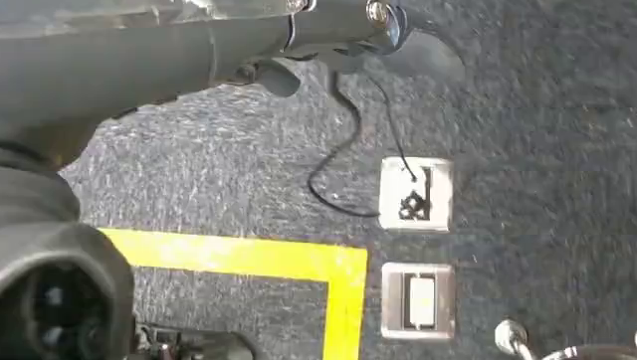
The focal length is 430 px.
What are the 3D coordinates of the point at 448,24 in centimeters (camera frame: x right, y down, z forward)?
(22.4, -26.7, 73.6)

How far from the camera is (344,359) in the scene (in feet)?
2.290

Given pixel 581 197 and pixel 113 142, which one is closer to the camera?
pixel 581 197

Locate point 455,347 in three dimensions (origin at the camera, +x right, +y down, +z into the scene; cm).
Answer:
(22.3, 27.4, 66.3)

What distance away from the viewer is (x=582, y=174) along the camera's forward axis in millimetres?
654

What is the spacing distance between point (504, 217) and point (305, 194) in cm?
33.6

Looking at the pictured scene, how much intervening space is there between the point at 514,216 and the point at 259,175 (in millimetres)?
438

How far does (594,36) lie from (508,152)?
0.240 meters

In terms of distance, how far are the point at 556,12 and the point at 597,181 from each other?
291 mm

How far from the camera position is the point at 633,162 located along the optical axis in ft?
2.097

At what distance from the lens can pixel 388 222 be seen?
0.711 meters

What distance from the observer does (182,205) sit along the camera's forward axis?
794mm

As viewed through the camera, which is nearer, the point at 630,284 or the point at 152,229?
the point at 630,284

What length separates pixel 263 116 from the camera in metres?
0.785

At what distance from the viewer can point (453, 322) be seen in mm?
669

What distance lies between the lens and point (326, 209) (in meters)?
0.738

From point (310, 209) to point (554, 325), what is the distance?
44.3 cm

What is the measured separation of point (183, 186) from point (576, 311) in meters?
0.700

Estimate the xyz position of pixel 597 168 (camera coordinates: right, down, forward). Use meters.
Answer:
(0.450, -0.019, 0.650)

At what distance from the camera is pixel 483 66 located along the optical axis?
712mm
